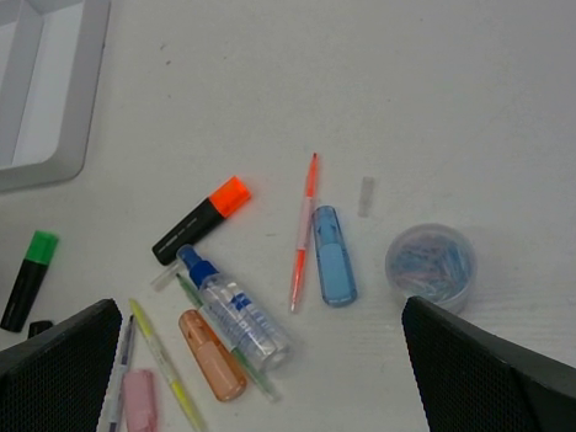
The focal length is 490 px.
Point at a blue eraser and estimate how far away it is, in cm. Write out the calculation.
Position in the image: (336, 280)
Endpoints: (322, 207), (341, 305)
Span in the image = sqrt((341 - 322)**2 + (305 - 207)**2) = 100 px
Actual span ~ 8.5 cm
Distance = focal length * actual span / span in the image = 490 * 8.5 / 100 = 41.6 cm
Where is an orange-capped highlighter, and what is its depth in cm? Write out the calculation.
Position in the image: (224, 376)
Endpoints: (190, 311), (235, 397)
Span in the image = sqrt((235 - 190)**2 + (397 - 311)**2) = 97 px
Actual span ~ 8.4 cm
Distance = focal length * actual span / span in the image = 490 * 8.4 / 97 = 42.4 cm
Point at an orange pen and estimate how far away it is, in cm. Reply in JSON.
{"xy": [303, 234], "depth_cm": 41.5}
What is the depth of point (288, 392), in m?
0.379
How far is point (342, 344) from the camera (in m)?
0.378
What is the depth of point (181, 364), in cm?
41.6
